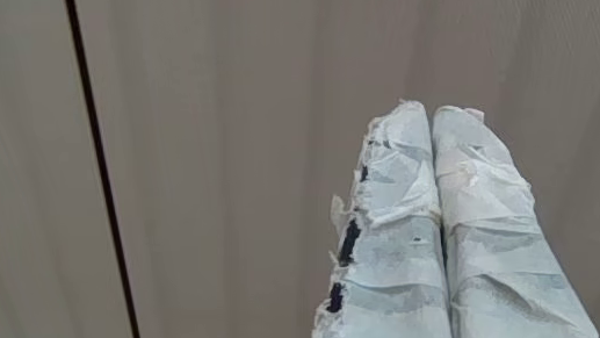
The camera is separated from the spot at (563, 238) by 15.9 inches.
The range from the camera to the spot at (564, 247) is 16.1 inches.
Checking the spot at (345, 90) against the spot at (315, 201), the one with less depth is the spot at (345, 90).
